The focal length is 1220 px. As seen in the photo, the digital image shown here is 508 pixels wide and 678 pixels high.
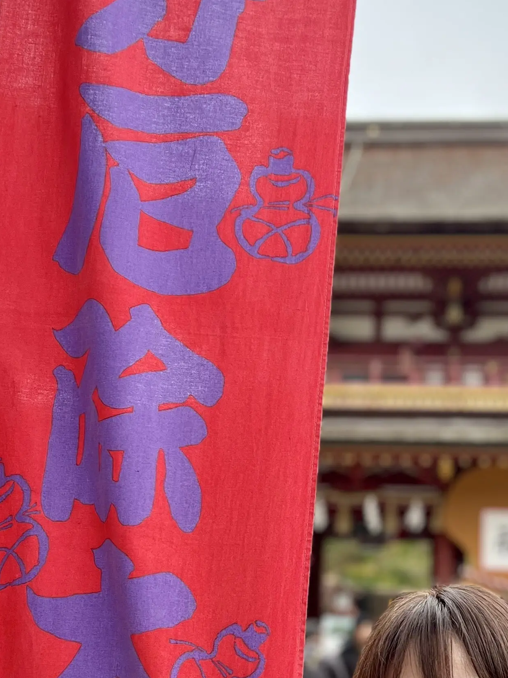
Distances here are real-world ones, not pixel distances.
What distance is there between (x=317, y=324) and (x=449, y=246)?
1473 centimetres

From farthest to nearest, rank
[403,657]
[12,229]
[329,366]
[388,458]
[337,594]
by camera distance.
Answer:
1. [337,594]
2. [329,366]
3. [388,458]
4. [12,229]
5. [403,657]

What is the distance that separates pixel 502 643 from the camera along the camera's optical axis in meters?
1.45

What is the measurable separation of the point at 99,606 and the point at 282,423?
0.35m

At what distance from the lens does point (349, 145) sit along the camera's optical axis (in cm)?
2130

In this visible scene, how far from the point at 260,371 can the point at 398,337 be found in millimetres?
15389

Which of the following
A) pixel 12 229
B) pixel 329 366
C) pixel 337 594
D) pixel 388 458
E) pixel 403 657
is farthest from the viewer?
pixel 337 594

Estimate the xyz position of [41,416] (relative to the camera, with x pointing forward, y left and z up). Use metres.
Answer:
(1.72, 0.29, -0.11)

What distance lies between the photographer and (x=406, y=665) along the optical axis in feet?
4.83

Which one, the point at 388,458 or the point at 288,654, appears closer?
the point at 288,654

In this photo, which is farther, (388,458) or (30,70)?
(388,458)

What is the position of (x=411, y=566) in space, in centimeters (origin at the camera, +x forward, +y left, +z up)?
(3846, -505, -729)

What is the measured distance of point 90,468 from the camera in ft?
5.59

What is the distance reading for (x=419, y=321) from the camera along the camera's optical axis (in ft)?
55.8

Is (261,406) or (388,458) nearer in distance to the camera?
(261,406)

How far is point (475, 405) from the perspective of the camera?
15247mm

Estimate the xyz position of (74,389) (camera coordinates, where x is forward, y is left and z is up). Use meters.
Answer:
(1.73, 0.25, -0.07)

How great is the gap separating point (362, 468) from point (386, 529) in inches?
37.4

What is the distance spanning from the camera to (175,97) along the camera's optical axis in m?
1.82

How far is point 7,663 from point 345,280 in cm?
1549

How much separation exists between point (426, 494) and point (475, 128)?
8.05m

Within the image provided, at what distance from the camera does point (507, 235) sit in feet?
52.0

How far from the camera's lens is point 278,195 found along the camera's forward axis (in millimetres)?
1771
